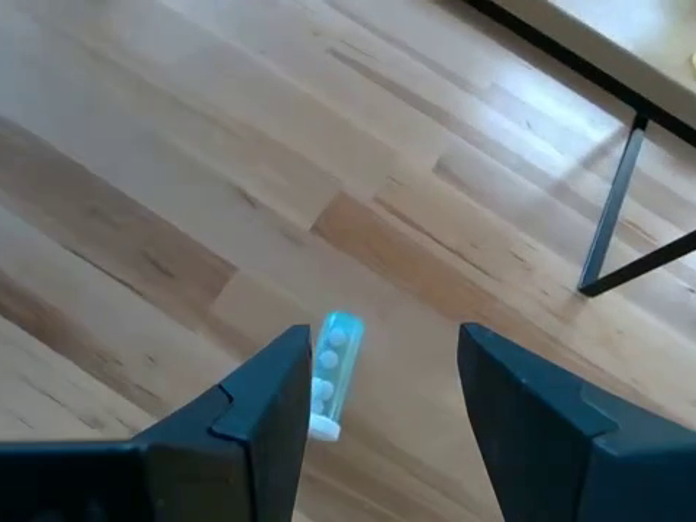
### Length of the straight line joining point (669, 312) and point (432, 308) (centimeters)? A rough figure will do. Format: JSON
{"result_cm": 18}

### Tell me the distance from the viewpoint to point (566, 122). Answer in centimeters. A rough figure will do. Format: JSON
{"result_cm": 39}

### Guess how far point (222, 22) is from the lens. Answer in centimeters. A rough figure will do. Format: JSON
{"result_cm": 34}

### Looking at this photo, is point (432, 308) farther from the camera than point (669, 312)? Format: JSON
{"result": false}

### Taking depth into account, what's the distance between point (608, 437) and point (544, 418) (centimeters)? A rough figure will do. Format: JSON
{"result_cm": 1}

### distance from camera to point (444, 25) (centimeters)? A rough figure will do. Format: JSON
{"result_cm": 39}

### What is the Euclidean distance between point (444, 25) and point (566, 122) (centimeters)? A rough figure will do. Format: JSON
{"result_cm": 13}

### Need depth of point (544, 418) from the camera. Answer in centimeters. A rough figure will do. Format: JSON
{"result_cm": 7}

